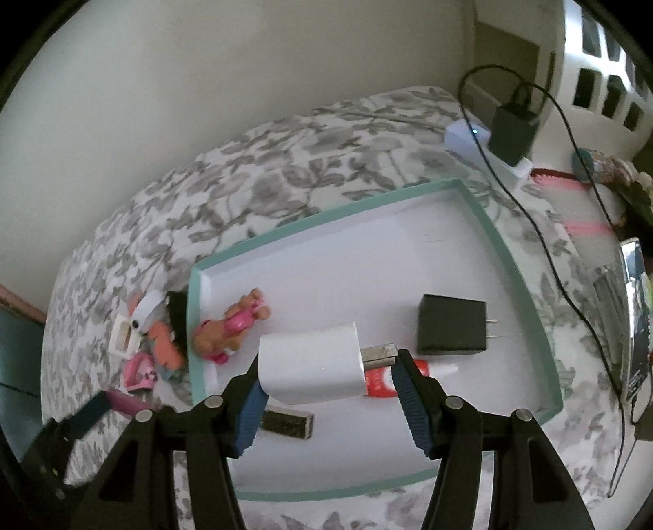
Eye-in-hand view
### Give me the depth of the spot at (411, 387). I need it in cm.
Close to 8.5 cm.

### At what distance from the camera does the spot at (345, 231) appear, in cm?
24.3 cm from the camera.

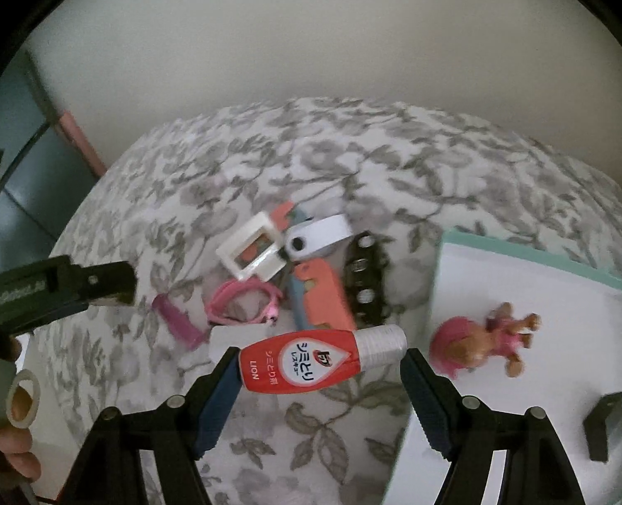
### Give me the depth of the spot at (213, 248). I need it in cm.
Close to 26.3 cm.

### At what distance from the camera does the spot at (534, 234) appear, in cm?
18.9 cm from the camera.

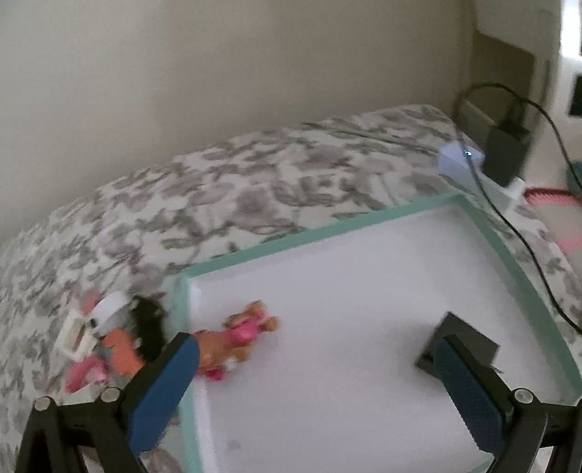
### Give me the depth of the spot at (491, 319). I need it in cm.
Close to 18.8 cm.

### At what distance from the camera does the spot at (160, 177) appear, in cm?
45.4 cm from the camera.

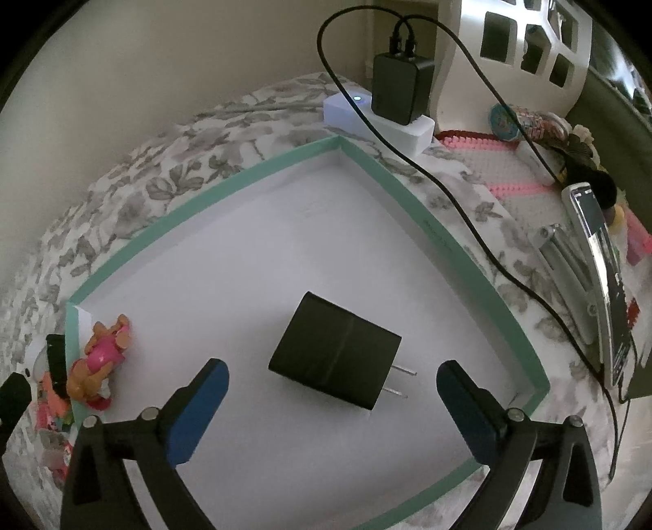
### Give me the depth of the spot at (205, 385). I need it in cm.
Close to 8.2 cm.

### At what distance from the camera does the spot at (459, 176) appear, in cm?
19.5 cm from the camera.

